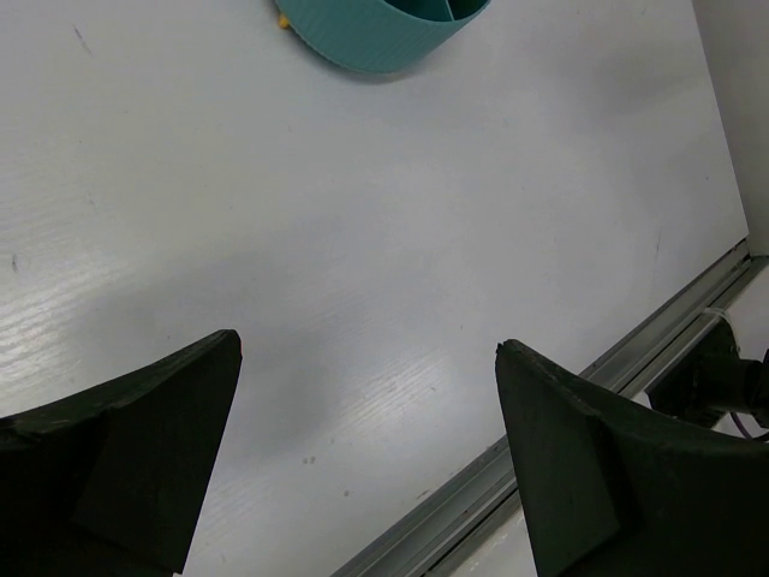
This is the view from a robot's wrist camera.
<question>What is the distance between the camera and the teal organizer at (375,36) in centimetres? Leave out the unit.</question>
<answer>30</answer>
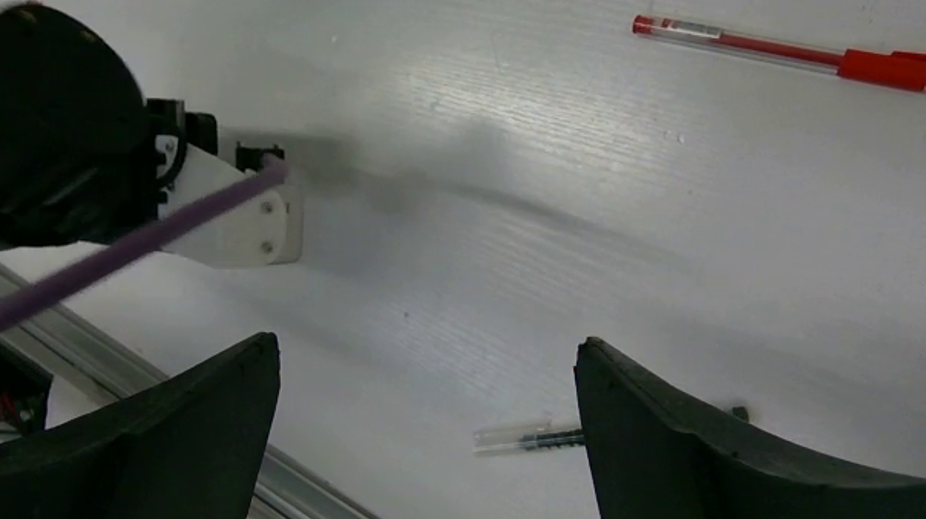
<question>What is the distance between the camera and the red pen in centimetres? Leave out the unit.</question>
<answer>22</answer>
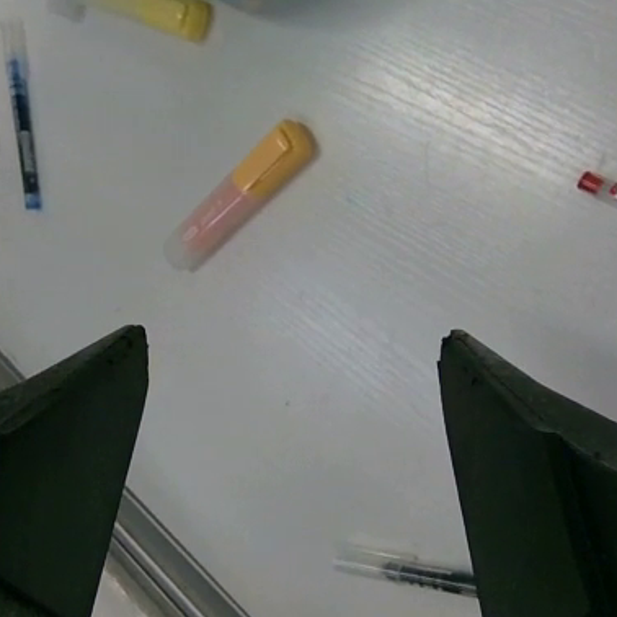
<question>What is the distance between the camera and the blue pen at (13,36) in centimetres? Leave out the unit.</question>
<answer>48</answer>
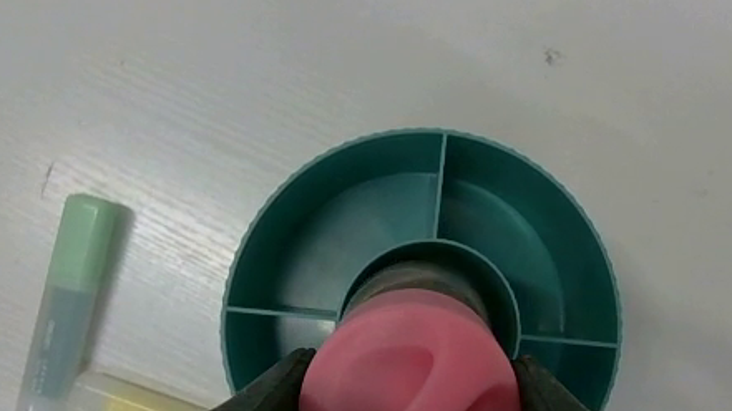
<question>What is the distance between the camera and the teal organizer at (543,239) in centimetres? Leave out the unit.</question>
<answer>28</answer>
